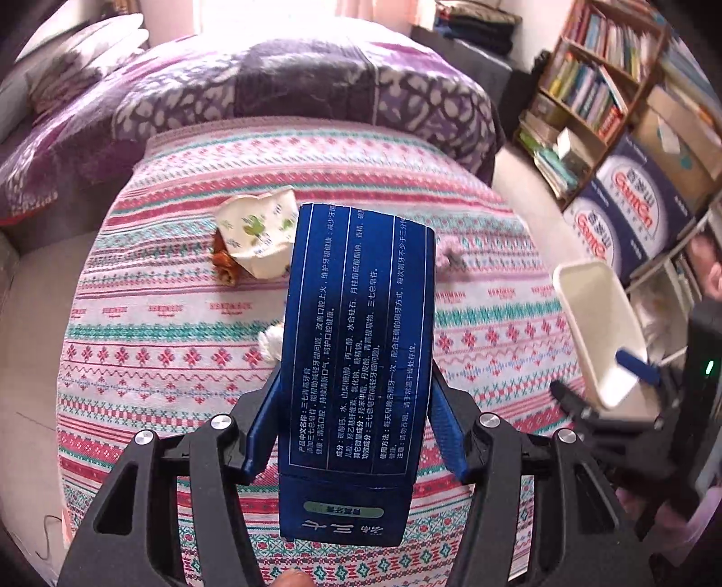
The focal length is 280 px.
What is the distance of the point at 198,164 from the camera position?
13.02 inches

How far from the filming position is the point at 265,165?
0.333 metres

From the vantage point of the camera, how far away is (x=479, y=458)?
63 millimetres

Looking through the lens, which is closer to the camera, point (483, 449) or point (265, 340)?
point (483, 449)

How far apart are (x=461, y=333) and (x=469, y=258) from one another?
0.329ft

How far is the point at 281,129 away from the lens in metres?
0.389

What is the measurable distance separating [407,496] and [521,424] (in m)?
0.208

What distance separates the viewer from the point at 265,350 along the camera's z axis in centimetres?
23.4

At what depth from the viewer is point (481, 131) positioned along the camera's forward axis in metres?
0.473

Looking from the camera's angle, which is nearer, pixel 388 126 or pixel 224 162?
pixel 224 162

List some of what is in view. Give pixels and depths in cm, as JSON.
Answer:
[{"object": "patterned tablecloth", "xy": [158, 325], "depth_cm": 22.6}, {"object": "long dark blue toothpaste box", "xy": [357, 361], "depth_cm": 9.8}]

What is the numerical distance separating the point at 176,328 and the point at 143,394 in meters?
0.076

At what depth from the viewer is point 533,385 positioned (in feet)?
0.814

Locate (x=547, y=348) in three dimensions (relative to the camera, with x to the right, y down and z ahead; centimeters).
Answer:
(22.9, 5.9, 27.2)

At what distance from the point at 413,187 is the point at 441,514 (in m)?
0.382

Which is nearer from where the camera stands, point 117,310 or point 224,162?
point 117,310

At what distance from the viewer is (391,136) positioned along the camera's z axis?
422 millimetres

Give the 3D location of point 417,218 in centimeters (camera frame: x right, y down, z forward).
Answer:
(7.6, -10.0, 33.1)
